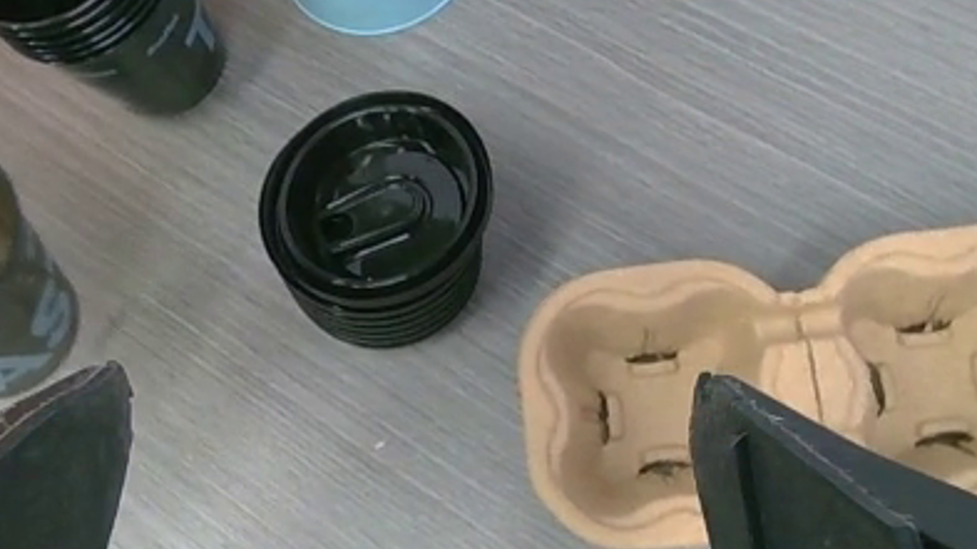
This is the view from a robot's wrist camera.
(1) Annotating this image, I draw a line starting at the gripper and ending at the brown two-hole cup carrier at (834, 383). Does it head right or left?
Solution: right
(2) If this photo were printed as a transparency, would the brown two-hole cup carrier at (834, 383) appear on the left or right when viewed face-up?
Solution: right
